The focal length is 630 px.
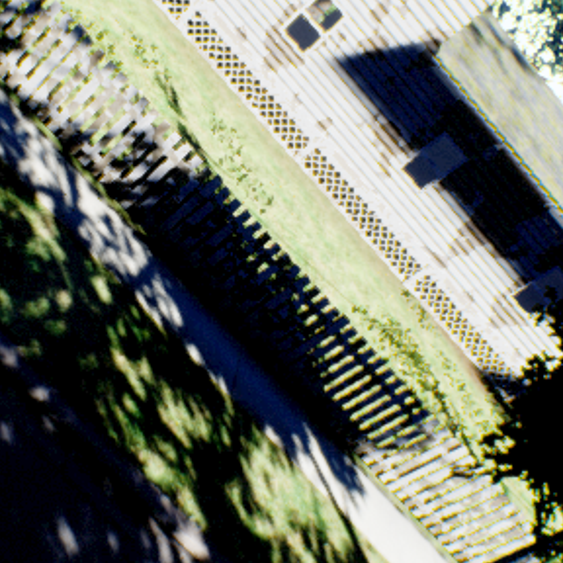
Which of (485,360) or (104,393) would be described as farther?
(485,360)

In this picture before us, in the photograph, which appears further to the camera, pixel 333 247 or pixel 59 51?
pixel 333 247

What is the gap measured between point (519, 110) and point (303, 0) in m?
6.68

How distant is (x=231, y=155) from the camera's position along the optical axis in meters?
13.6

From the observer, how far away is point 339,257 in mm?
15627

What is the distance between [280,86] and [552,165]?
298 inches

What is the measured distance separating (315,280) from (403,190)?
6.35 m

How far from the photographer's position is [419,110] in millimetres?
17198

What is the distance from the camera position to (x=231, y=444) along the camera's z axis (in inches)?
270

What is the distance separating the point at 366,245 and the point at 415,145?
3.18 metres

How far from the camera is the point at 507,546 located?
32.5ft

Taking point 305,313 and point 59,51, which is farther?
point 305,313

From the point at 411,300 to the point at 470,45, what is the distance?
7.26 metres

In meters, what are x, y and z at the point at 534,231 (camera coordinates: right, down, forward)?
(6.82, -1.46, 18.46)

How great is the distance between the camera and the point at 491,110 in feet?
53.8

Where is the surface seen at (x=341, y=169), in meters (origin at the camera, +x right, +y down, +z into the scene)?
(1.62, -3.26, 18.12)

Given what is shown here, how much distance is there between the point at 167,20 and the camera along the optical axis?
16.4m

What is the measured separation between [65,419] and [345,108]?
45.9ft

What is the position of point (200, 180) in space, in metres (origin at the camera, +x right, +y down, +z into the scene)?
(-1.05, -1.29, 7.81)

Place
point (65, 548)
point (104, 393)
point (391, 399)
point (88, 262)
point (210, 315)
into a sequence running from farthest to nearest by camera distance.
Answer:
point (391, 399) > point (210, 315) > point (88, 262) > point (104, 393) > point (65, 548)

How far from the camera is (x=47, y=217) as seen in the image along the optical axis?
21.1 feet

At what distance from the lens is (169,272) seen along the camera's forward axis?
7.94 m

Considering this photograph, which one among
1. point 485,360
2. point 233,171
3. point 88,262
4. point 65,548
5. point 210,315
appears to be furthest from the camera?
point 485,360
